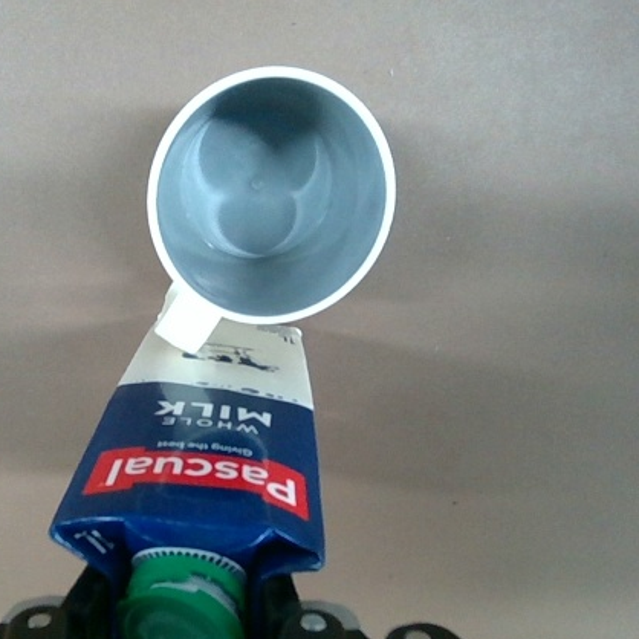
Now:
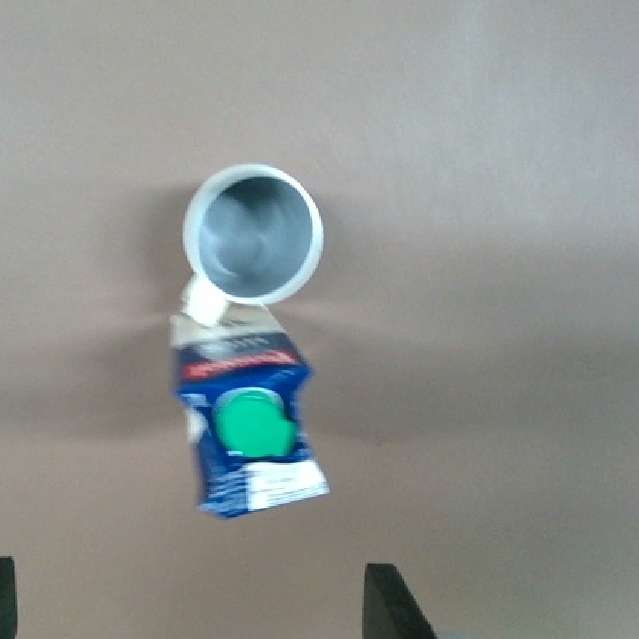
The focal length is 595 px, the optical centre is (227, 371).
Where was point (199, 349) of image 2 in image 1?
[153, 409]
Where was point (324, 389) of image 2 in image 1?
[381, 425]
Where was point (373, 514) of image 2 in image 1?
[440, 594]
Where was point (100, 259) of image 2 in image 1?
[38, 223]
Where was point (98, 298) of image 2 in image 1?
[38, 284]
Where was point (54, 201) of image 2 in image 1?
out of view
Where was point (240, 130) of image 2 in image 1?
[263, 7]
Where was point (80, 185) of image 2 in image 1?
[0, 103]
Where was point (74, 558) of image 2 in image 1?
hidden
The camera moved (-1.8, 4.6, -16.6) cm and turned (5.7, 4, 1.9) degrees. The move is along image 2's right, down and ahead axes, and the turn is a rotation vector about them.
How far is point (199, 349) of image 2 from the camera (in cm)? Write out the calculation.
In image 1: (153, 409)
Lens distortion: small
With the camera's turn undone = (153, 409) rotated by (-5.7, -4, -1.9) degrees = (112, 473)
Disparity in y = 473 - 349 = 124 px
Pixels from centre = 473 - 371 = 102 px
Depth = (focal length · move down - pixels from centre · move ahead) / disparity = (595 · 4.6 - 102 · (-16.6)) / 124 = (2737 - (-1693.2)) / 124 = 4430.2 / 124 = 35.7 cm
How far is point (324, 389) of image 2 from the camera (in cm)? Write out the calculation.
In image 1: (381, 425)
Lens distortion: small
With the camera's turn undone = (381, 425) rotated by (-5.7, -4, -1.9) degrees = (342, 480)
Disparity in y = 480 - 389 = 91 px
Pixels from centre = 480 - 371 = 109 px
Depth = (focal length · move down - pixels from centre · move ahead) / disparity = (595 · 4.6 - 109 · (-16.6)) / 91 = (2737 - (-1809.4)) / 91 = 4546.4 / 91 = 50.0 cm
